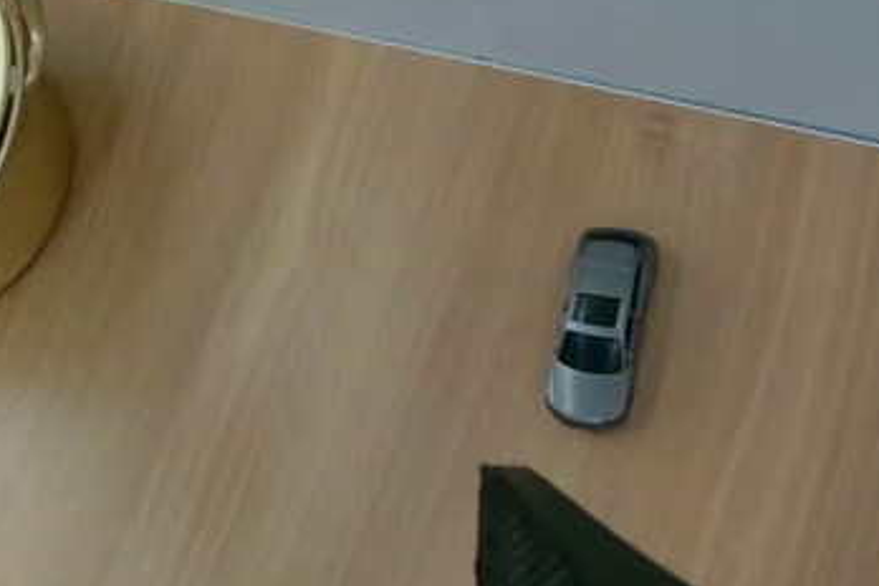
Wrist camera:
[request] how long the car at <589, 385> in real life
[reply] About 6.3 cm.
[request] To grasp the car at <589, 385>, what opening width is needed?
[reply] About 2.4 cm.
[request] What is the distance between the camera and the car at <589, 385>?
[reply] About 31.0 cm.
